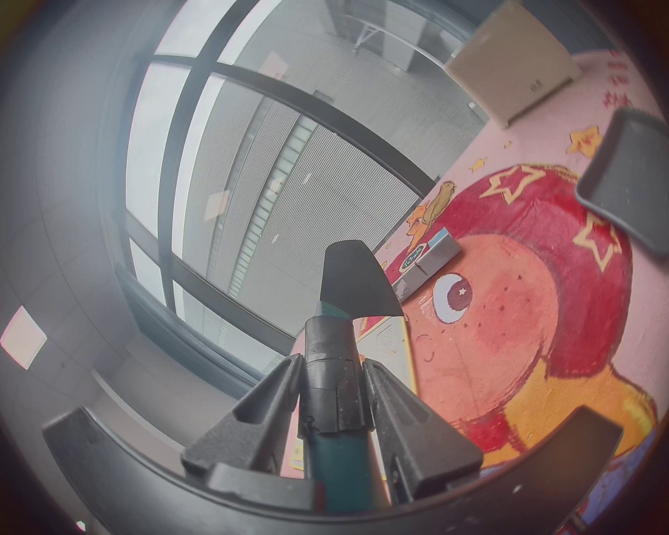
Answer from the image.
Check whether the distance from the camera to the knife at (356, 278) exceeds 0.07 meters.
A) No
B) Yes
B)

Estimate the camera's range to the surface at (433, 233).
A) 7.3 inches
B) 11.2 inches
B)

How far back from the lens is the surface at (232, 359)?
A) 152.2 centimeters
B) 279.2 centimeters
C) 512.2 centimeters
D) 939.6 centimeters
A)

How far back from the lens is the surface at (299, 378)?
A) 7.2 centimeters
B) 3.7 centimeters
A)

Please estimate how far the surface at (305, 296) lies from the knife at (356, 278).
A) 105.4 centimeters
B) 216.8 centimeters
A)

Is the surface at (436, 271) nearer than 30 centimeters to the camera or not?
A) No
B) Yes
B)

